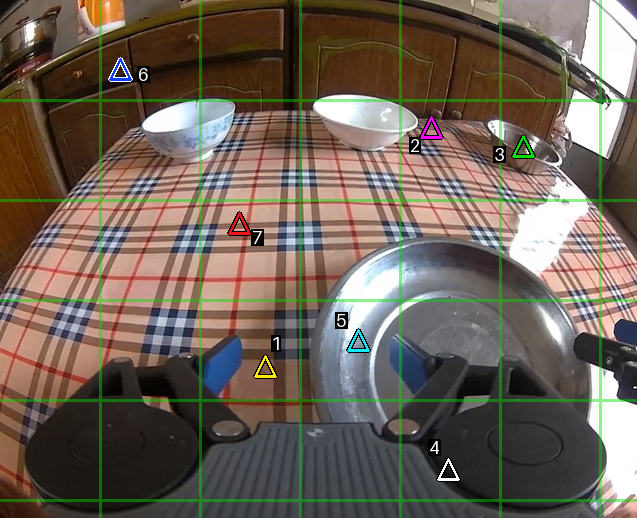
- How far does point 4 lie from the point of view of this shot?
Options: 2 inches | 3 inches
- 2 inches
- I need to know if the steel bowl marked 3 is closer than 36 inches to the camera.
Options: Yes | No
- Yes
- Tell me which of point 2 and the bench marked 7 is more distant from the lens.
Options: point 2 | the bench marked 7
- point 2
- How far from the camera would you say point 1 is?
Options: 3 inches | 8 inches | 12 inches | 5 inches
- 8 inches
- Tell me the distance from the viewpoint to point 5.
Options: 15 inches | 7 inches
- 7 inches
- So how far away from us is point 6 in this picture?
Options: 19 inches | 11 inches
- 19 inches
